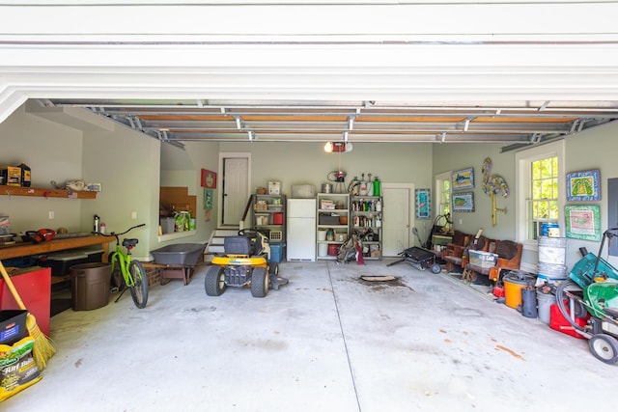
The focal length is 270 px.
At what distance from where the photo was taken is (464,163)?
582cm

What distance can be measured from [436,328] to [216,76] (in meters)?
3.19

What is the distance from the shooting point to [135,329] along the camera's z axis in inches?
113

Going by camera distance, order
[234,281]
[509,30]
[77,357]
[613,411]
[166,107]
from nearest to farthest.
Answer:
1. [509,30]
2. [613,411]
3. [77,357]
4. [166,107]
5. [234,281]

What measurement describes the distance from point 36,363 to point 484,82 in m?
3.49

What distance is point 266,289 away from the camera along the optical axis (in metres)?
3.92

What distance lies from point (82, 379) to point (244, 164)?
6069 mm

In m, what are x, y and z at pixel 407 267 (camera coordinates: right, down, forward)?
(2.21, 1.40, 6.05)

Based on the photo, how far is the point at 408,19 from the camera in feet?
3.64

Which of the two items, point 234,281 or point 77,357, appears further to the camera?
point 234,281

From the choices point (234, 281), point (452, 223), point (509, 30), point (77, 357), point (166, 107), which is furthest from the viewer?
point (452, 223)

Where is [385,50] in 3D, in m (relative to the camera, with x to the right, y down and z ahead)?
(0.32, -0.64, 1.10)

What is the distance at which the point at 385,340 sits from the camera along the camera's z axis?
2.69 m

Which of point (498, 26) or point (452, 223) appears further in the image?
point (452, 223)

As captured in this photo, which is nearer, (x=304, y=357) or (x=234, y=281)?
(x=304, y=357)

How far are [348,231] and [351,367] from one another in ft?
16.6

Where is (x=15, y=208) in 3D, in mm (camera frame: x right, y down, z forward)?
(-3865, 38, 3535)

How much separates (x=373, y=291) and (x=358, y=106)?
112 inches

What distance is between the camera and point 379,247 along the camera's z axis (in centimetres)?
702

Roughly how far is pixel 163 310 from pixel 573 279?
16.3 ft

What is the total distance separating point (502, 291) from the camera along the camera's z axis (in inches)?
153

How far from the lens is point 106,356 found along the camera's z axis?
2352mm

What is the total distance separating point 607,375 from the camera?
2154mm
